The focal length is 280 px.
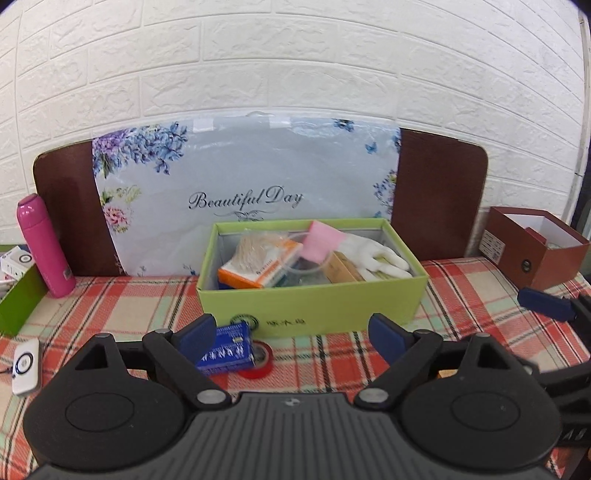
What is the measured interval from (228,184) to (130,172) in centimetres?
15.7

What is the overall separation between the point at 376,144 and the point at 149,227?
38.0 cm

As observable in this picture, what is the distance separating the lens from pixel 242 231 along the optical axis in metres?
0.42

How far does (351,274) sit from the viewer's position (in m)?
0.35

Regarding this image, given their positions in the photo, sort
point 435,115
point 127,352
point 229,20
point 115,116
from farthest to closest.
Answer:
point 435,115
point 115,116
point 229,20
point 127,352

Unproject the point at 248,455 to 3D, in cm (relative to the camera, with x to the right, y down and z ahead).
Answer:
(-0.8, 4.0, 4.2)

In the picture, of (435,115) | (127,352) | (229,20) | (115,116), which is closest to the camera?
(127,352)

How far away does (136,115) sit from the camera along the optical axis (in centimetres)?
33.4

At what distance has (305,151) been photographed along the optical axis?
1.236 feet

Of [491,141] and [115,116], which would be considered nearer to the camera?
[115,116]

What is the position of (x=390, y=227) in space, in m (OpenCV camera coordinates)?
(0.157, -0.036, 0.415)

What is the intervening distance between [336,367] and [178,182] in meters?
0.33

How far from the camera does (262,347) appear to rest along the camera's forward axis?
309 mm

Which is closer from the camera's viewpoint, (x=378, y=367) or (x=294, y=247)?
(x=378, y=367)

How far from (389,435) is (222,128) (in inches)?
15.11

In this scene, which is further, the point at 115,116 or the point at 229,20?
the point at 115,116

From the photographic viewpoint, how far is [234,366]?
0.898 ft

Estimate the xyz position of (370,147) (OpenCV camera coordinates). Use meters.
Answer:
(0.118, -0.155, 0.382)

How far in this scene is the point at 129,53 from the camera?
27.8 cm

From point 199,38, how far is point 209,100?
10.2cm

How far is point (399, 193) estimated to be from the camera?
42.9 cm

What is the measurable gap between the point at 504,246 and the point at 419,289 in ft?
1.01

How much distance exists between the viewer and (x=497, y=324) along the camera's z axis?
1.125ft
